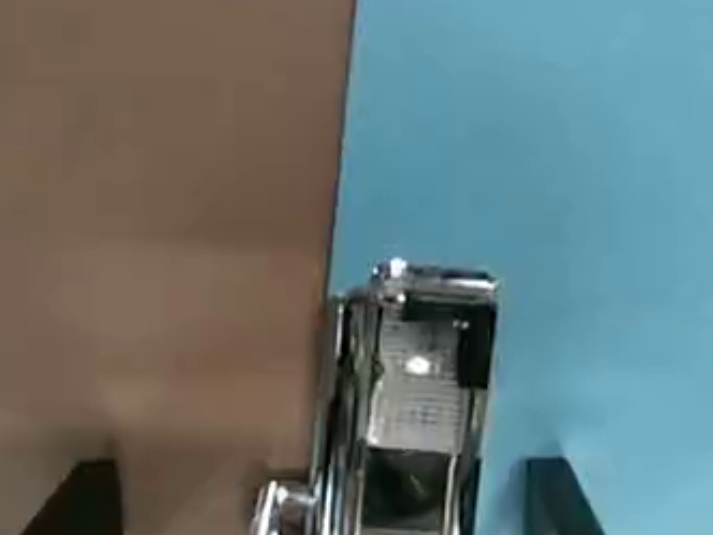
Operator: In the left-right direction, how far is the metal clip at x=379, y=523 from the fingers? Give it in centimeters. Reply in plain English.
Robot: The side offset from the fingertips to the metal clip at x=379, y=523 works out to 0.9 cm right.
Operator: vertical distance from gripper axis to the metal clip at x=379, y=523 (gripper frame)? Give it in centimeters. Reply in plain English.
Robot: The TCP, moving up or down in the tool frame to center on the metal clip at x=379, y=523, needs to go 0.2 cm down.
